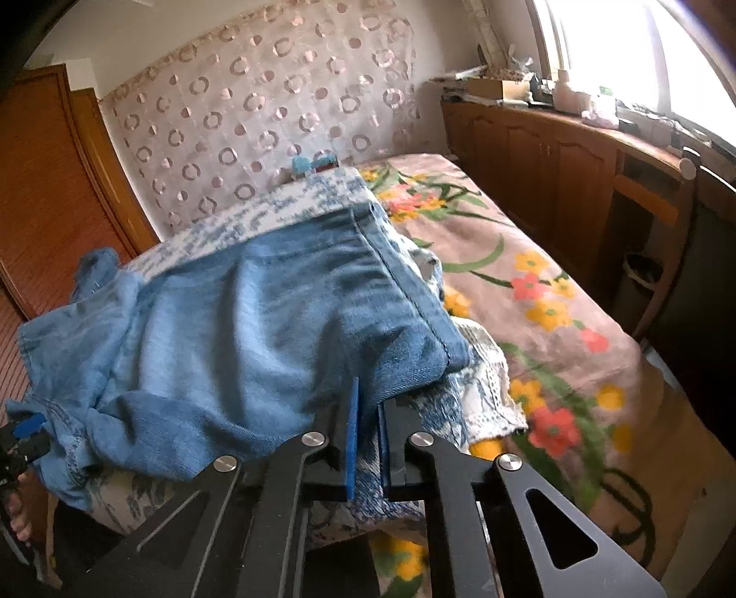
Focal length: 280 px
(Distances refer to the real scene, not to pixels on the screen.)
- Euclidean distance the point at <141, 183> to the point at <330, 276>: 240.4 centimetres
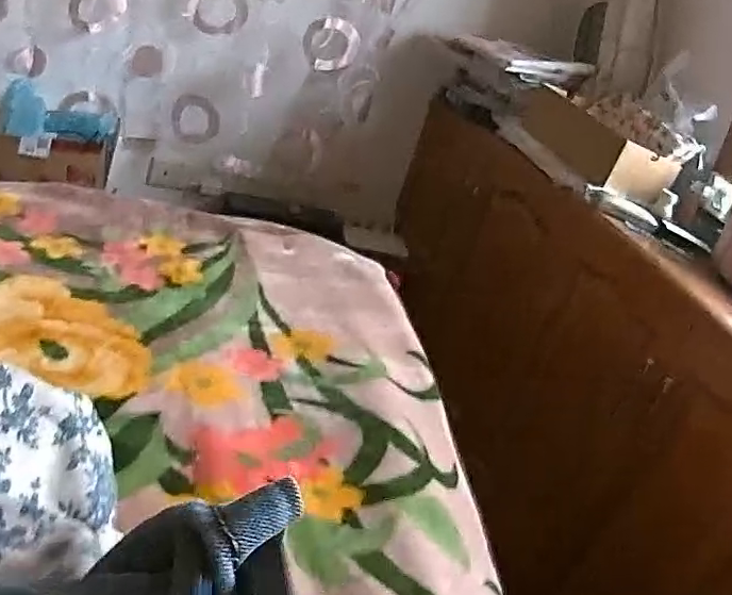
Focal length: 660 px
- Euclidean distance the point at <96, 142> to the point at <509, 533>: 127.2 centimetres
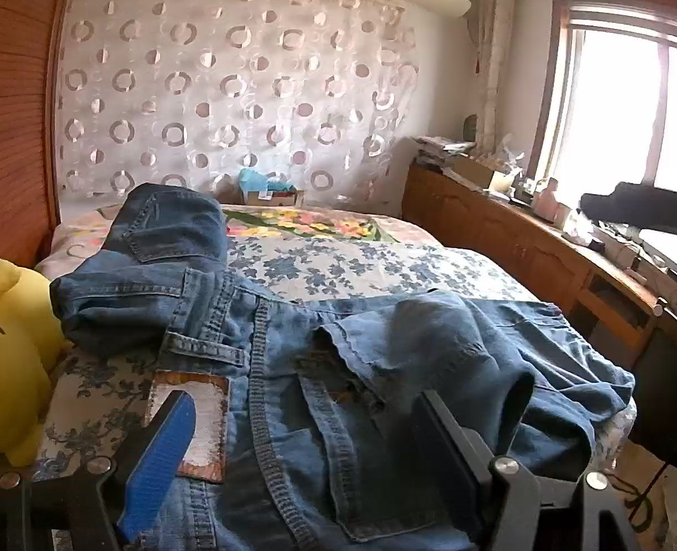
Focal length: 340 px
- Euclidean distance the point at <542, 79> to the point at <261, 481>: 238.3 centimetres
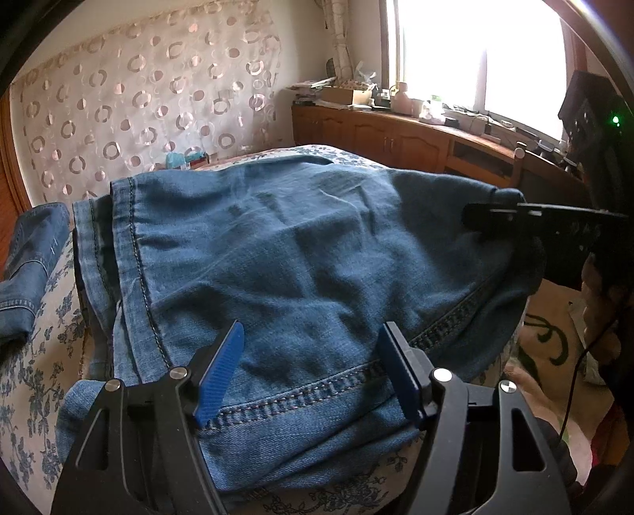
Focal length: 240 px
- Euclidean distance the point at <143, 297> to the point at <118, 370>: 4.7 centimetres
